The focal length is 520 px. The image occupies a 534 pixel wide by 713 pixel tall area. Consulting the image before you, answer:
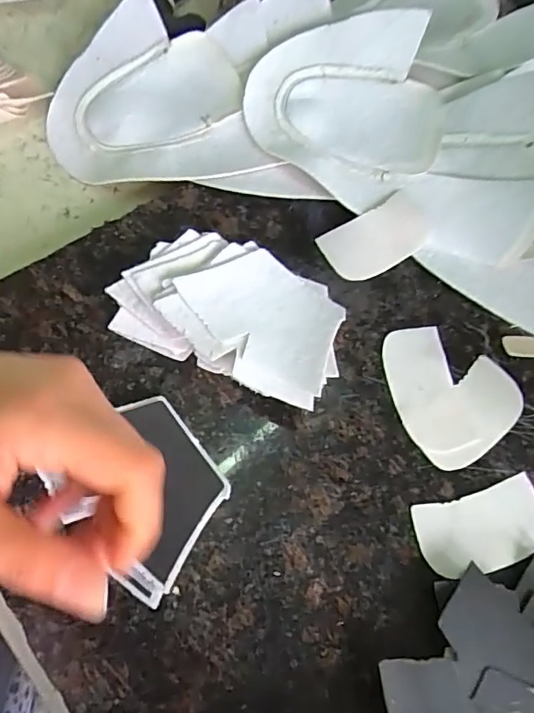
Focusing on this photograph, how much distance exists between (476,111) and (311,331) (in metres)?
0.23

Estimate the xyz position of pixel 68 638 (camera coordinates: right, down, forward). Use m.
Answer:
(-0.100, 0.142, 0.264)

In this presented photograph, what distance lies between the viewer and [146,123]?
404 millimetres

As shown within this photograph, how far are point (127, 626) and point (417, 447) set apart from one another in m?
0.20

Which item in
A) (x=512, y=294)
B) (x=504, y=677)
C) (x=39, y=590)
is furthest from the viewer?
(x=512, y=294)

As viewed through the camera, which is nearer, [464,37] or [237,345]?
[237,345]

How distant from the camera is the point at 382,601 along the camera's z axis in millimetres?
292

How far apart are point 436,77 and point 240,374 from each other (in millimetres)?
296

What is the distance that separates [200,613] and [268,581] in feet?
0.13

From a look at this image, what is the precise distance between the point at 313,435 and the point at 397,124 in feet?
0.83

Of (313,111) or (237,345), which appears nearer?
(237,345)

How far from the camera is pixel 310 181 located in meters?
0.38

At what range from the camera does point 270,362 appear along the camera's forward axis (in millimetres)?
309

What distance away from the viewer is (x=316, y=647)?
27.8 cm

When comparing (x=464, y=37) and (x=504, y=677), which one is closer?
(x=504, y=677)

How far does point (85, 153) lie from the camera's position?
0.40 m

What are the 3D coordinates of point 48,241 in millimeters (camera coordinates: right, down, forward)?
(-155, -81, 371)

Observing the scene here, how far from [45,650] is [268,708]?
116 mm

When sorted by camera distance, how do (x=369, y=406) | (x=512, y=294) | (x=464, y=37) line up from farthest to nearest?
(x=464, y=37), (x=512, y=294), (x=369, y=406)

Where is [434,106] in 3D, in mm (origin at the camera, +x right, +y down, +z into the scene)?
(131, -196, 411)

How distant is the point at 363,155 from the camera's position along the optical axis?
40.4cm

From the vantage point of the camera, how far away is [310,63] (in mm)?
405

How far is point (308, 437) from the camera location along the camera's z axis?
1.060 feet
